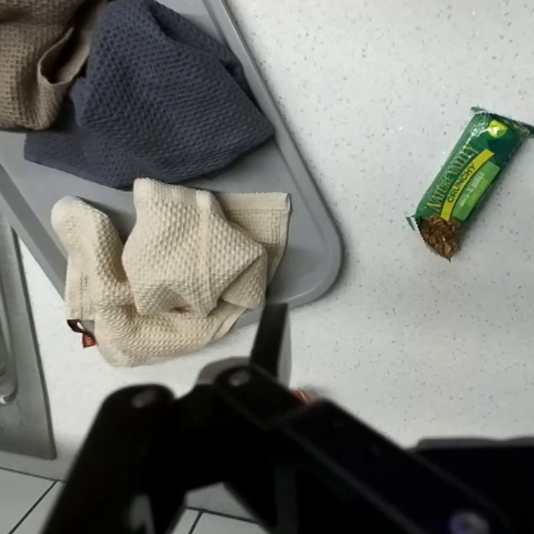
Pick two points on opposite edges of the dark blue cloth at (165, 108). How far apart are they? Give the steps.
True size ≈ 15.3 cm
Edge pixels: (117, 187), (210, 37)
Size in the image = √((210 − 117)² + (187 − 37)²) = 176 px
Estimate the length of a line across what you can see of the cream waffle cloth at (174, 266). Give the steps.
True size ≈ 22.1 cm
Edge pixels: (66, 283), (283, 249)
Size in the image = √((283 − 66)² + (283 − 249)²) = 220 px
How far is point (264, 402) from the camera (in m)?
0.103
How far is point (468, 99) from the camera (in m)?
0.433
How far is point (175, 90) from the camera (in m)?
0.411
